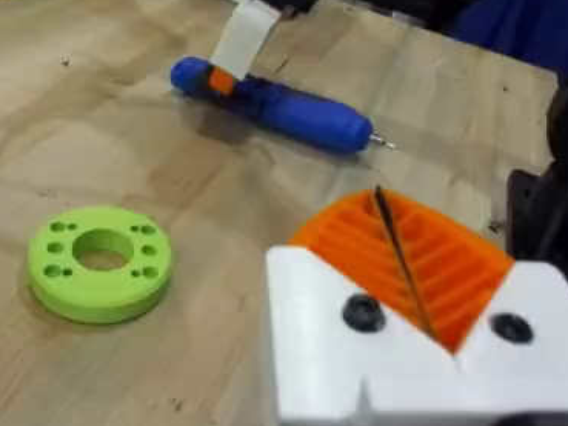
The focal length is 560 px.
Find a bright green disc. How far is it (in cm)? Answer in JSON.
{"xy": [93, 296], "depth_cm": 32.0}
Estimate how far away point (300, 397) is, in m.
0.093
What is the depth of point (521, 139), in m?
0.647
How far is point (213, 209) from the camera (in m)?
0.435
